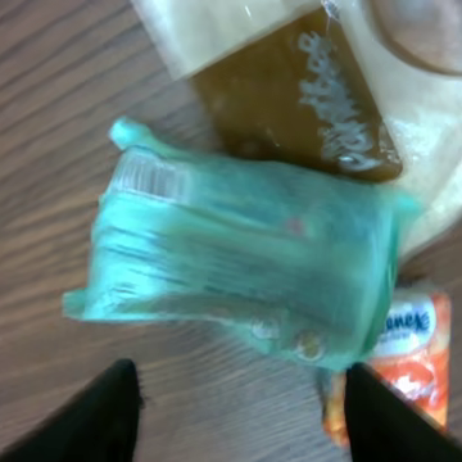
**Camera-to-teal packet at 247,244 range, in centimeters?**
about 15.8 cm

